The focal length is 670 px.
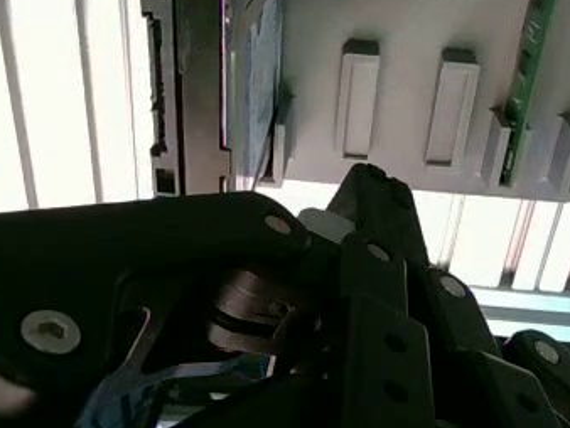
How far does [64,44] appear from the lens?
1.127ft

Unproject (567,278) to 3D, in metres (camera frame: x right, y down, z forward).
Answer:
(0.168, 0.039, 0.385)

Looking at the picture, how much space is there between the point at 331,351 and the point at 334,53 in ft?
0.81

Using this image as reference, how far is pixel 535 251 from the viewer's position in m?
0.38

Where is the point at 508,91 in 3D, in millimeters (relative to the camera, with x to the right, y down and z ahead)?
(110, -60, 325)

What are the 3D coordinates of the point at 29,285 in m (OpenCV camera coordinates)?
(-0.031, 0.009, 0.082)

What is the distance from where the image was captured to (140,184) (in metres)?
0.38

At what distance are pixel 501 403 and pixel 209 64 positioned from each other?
0.13 m

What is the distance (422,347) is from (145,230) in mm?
44

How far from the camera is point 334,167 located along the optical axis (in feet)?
1.16

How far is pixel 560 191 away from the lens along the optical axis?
1.070 ft

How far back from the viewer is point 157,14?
0.18m

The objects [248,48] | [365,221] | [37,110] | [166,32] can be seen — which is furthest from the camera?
[37,110]

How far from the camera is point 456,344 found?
0.10 m

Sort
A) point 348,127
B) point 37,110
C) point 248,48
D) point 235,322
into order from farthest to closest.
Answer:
point 37,110 → point 348,127 → point 248,48 → point 235,322

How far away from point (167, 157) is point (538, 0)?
0.630 ft

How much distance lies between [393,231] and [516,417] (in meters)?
0.06

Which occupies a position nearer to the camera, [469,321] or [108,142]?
[469,321]

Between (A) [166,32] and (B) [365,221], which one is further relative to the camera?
(A) [166,32]

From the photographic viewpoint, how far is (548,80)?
1.055 ft

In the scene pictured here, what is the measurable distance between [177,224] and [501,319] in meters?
0.34

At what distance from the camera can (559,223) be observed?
0.37 meters

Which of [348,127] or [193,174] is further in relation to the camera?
[348,127]
